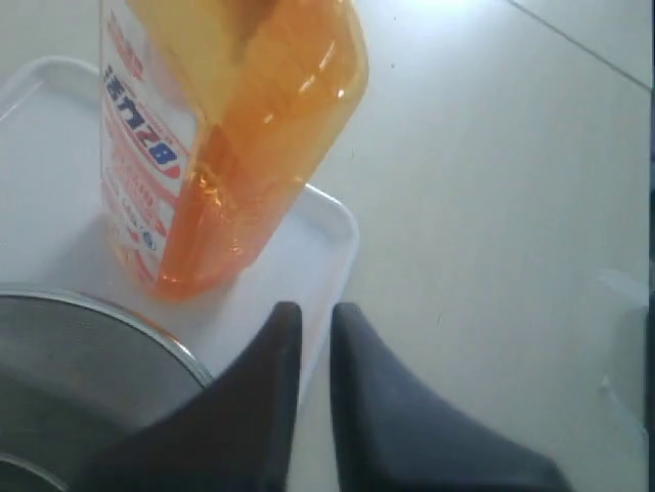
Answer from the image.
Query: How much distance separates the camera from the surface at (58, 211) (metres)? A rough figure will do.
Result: About 0.32 m from the camera.
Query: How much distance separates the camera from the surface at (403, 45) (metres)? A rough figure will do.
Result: About 0.50 m from the camera.
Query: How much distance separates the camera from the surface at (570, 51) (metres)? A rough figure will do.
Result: About 0.58 m from the camera.
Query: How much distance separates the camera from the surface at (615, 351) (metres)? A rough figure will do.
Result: About 0.42 m from the camera.
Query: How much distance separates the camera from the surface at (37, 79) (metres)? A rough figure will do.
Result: About 0.36 m from the camera.
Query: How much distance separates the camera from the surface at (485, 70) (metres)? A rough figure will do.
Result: About 0.52 m from the camera.
